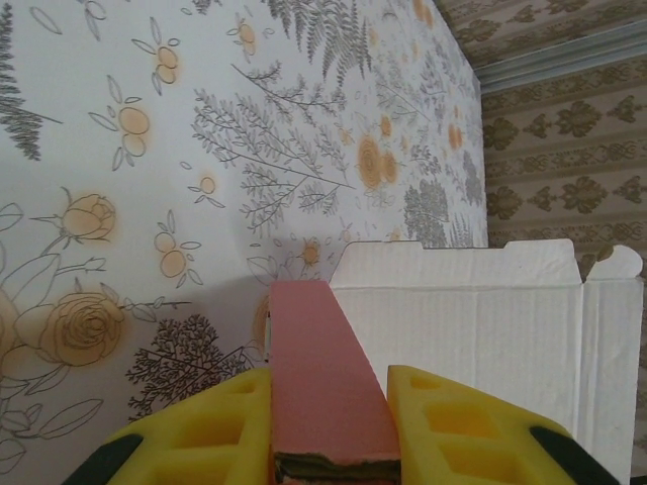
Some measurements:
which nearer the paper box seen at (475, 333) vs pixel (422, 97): The paper box seen at (475, 333)
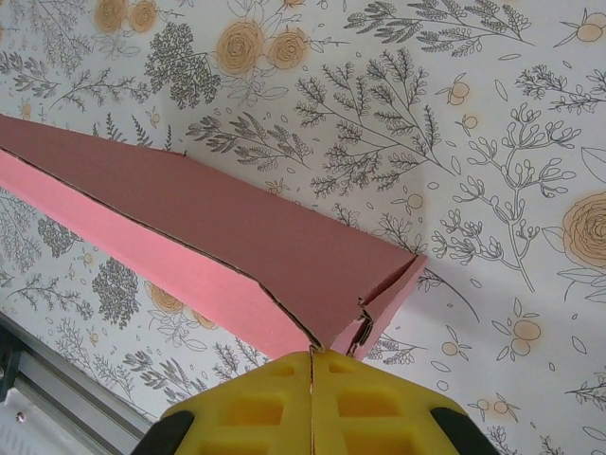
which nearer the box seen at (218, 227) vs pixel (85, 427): The box seen at (218, 227)
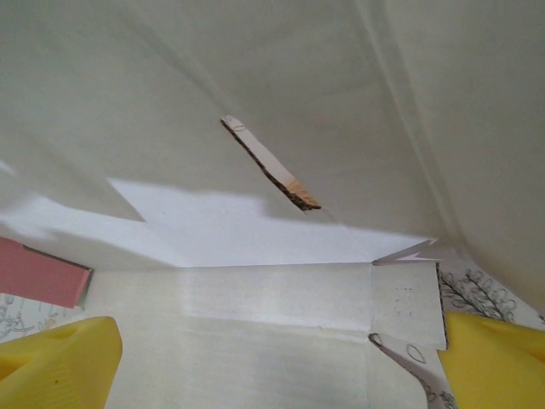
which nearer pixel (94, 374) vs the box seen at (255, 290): Pixel (94, 374)
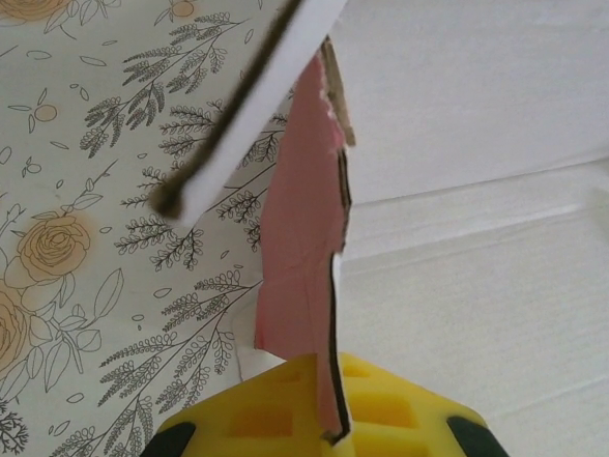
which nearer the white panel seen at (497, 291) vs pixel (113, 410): Pixel (113, 410)
